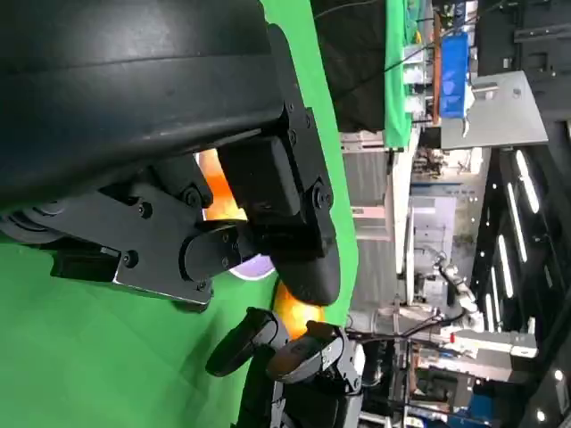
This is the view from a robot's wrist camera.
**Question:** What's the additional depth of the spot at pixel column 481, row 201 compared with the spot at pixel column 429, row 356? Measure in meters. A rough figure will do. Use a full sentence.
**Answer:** Compared with the spot at pixel column 429, row 356, the spot at pixel column 481, row 201 is farther from the lens by 1.90 m.

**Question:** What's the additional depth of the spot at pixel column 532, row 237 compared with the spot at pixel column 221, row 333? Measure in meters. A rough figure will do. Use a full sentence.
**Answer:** Compared with the spot at pixel column 221, row 333, the spot at pixel column 532, row 237 is farther from the lens by 4.30 m.

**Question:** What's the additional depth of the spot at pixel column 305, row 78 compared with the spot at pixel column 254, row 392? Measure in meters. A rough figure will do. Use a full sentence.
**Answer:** Compared with the spot at pixel column 254, row 392, the spot at pixel column 305, row 78 is farther from the lens by 0.24 m.

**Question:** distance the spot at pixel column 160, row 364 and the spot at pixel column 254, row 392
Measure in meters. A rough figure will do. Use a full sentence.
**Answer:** Going straight from the spot at pixel column 160, row 364 to the spot at pixel column 254, row 392 covers 0.07 m.

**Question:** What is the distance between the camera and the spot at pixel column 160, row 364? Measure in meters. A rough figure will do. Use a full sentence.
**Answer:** The distance between the lens and the spot at pixel column 160, row 364 is 0.24 m.

